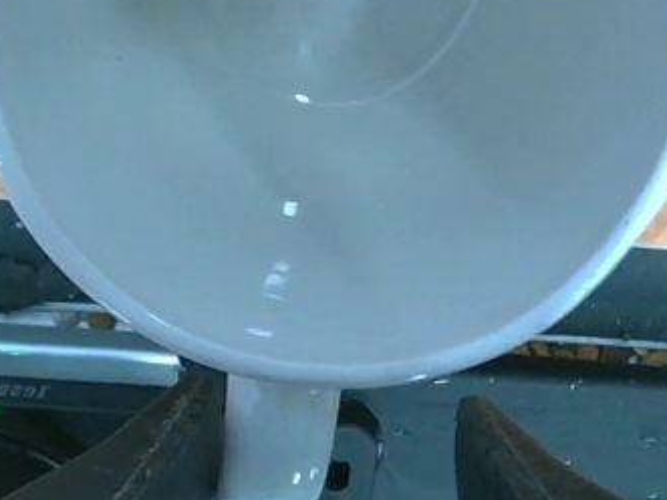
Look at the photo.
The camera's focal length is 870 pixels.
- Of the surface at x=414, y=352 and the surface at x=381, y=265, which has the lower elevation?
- The surface at x=381, y=265.
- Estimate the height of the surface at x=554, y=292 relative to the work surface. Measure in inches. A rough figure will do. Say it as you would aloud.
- Three inches.
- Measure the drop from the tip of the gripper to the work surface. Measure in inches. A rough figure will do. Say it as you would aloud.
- Two inches.
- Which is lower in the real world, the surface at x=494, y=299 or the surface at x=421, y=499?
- The surface at x=421, y=499.
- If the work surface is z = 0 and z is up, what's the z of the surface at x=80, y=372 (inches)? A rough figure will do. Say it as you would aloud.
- Zero inches.
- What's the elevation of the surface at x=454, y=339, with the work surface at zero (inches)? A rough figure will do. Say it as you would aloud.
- Three inches.
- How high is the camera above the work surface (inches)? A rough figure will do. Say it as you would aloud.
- Seven inches.
